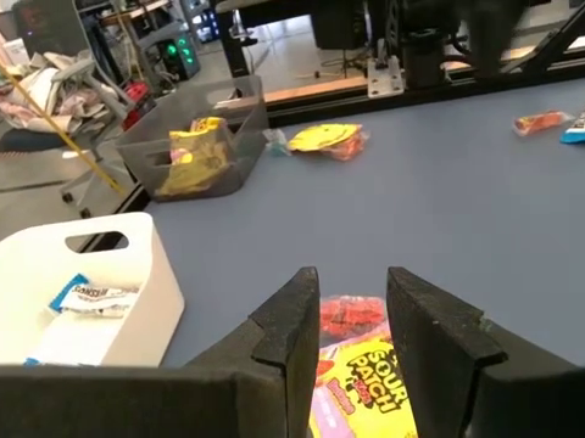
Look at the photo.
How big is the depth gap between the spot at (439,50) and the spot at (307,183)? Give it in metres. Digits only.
0.076

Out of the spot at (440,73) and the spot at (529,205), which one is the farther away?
spot at (440,73)

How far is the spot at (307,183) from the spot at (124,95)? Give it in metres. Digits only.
2.357

